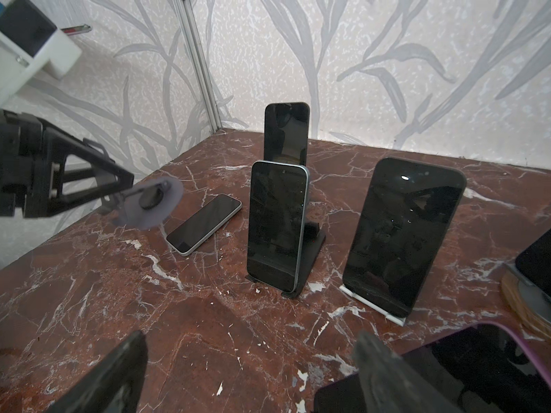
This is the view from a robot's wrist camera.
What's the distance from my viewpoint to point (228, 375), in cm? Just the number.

24.7

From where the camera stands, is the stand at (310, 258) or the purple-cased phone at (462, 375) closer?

purple-cased phone

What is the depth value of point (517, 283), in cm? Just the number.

28.7

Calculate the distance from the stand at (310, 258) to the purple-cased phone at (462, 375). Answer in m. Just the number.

0.217

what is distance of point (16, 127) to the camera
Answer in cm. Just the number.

14.5

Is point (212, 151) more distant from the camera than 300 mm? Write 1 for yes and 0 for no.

1

